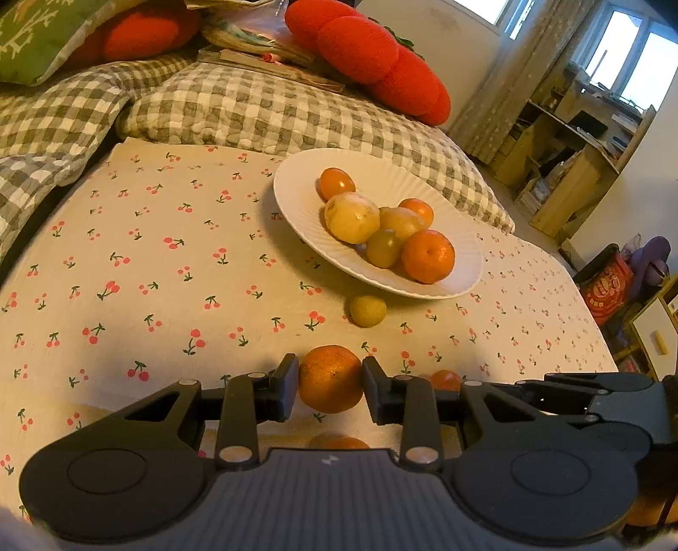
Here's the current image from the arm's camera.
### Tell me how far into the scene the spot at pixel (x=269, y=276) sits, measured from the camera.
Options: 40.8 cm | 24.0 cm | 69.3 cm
24.0 cm

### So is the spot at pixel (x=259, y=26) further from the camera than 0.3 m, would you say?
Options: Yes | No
Yes

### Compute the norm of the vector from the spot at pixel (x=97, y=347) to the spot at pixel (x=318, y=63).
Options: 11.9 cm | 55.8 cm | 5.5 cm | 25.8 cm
55.8 cm

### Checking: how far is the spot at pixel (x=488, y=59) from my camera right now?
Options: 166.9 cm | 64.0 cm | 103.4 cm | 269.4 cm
166.9 cm

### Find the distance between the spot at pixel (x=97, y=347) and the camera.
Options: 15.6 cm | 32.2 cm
15.6 cm

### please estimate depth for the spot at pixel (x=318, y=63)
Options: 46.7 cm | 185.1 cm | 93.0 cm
46.7 cm

